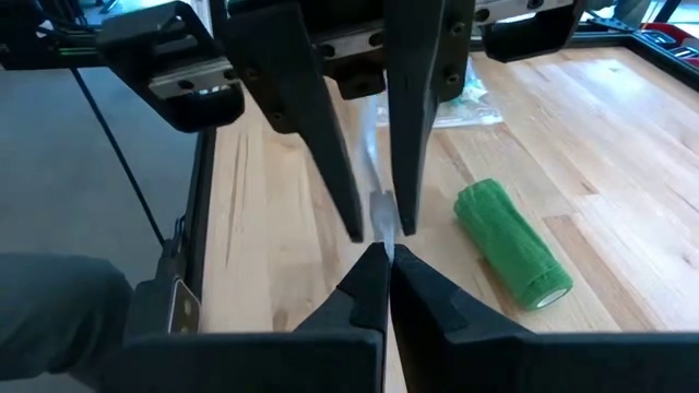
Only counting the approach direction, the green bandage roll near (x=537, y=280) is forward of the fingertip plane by 12.6 centimetres.
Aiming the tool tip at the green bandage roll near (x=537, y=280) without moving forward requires 12.4 centimetres right and 9.2 centimetres down.
